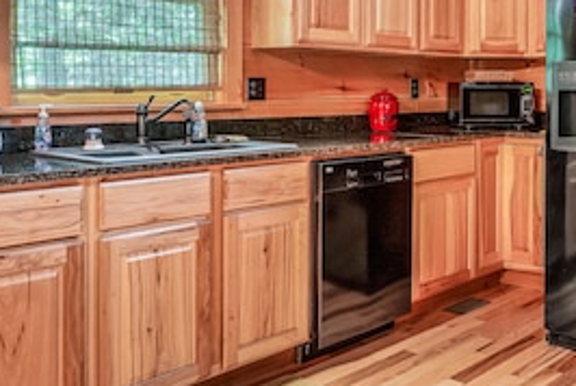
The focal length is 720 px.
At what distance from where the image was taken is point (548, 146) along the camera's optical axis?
10.3ft

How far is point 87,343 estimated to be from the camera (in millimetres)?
2511

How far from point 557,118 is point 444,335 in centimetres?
117

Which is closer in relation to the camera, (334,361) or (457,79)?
(334,361)

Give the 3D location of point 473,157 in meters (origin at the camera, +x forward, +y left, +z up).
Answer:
(3.78, -1.00, 0.19)

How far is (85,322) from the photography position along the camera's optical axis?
98.4 inches

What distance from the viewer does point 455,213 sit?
3.73 metres

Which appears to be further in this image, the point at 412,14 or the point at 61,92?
the point at 412,14

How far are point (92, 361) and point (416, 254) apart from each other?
162 cm

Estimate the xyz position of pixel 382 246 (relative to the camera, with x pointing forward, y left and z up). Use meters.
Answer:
(3.32, -0.44, -0.24)

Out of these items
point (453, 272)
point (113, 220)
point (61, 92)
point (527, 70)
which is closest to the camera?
point (113, 220)

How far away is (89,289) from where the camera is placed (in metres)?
2.49

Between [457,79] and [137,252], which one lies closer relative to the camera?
[137,252]

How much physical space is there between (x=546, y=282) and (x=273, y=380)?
1.29m

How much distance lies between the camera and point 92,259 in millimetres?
2479

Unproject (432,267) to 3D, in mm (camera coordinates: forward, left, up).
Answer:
(3637, -735, -376)

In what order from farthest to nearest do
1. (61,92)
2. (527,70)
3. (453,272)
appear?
(527,70), (453,272), (61,92)

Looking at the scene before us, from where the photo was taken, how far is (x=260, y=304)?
2.95 m

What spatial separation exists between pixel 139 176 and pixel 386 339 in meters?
1.51

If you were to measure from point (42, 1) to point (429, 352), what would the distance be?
85.1 inches

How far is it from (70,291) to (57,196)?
12.0 inches

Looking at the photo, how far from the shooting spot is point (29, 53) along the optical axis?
9.53ft

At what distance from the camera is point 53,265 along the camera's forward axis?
7.88 feet
